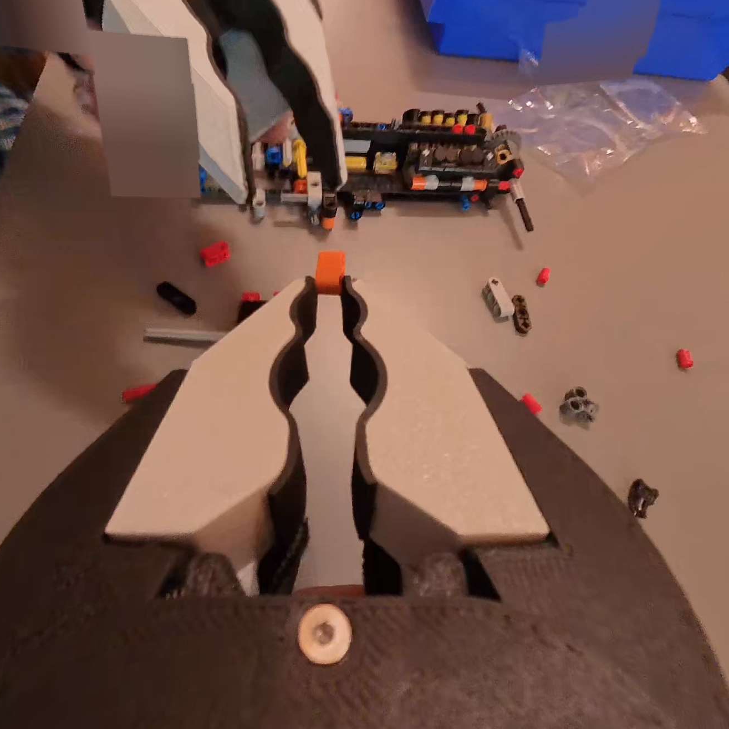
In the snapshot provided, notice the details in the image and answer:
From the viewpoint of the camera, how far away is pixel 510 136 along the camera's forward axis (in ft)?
0.94

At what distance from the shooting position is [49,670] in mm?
47

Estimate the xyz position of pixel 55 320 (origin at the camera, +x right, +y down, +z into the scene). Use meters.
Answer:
(-0.148, -0.022, 0.202)

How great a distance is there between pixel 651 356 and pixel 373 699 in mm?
264

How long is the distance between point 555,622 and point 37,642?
0.201ft

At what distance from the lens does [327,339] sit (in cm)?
22.6

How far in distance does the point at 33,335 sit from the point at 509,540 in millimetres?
221

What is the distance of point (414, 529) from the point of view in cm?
7.1

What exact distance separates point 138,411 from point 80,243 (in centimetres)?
19.4

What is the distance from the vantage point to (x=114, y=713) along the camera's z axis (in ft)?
0.15

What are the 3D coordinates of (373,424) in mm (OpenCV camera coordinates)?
(1, 10, 83)

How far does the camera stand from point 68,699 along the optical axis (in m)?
0.04

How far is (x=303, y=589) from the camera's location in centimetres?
17.7

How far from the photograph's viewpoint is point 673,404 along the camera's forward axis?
0.810 ft

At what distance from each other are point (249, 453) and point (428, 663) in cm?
3.9

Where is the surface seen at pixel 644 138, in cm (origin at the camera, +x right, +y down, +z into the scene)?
(21.2, -17.4, 34.3)

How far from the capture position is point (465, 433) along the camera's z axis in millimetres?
83

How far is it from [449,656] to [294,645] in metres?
0.02
